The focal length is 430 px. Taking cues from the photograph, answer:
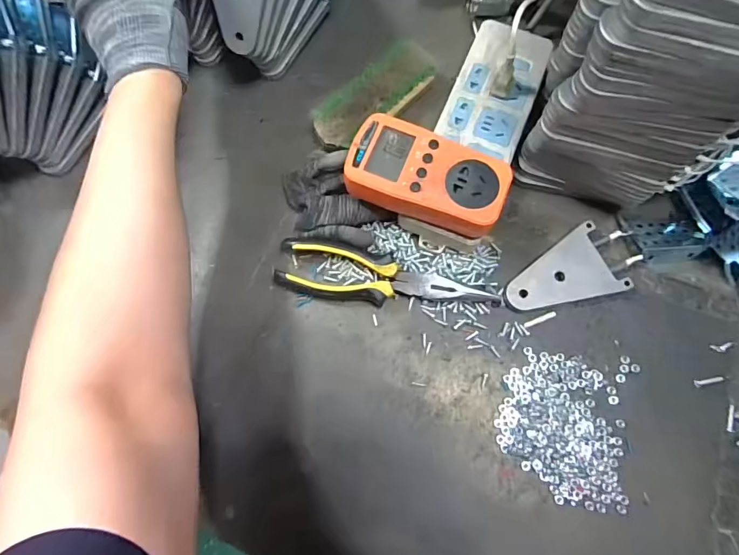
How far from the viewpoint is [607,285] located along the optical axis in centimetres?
37.2

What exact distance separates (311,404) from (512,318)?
0.191m

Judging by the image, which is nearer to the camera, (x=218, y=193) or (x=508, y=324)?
(x=508, y=324)

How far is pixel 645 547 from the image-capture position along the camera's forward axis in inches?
13.07

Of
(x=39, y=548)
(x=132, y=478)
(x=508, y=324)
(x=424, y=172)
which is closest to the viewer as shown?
(x=39, y=548)

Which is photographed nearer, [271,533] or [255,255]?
[271,533]

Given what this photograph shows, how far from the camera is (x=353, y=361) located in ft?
1.240

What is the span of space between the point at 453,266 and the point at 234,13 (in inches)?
11.62

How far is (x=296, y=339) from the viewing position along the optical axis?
0.385m

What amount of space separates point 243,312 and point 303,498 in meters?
0.166

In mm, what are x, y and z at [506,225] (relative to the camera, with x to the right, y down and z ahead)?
(130, -49, 409)

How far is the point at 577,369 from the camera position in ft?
1.197

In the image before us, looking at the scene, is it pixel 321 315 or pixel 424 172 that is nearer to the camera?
pixel 424 172

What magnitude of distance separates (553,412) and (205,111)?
0.442m

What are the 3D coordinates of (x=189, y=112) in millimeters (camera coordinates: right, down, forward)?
(-189, -173, 448)

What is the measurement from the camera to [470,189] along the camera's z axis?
33.7 cm

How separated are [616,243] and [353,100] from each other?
0.279 meters

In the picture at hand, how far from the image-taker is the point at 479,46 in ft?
1.365

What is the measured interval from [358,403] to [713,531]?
294mm

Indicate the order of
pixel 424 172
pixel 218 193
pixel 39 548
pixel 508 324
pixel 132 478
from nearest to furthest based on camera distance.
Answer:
pixel 39 548 < pixel 132 478 < pixel 424 172 < pixel 508 324 < pixel 218 193

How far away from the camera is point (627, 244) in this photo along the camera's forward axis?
394 millimetres

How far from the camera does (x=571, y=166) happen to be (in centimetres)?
37.2

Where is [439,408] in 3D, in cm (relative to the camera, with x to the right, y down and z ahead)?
(6.0, 11.2, 36.6)
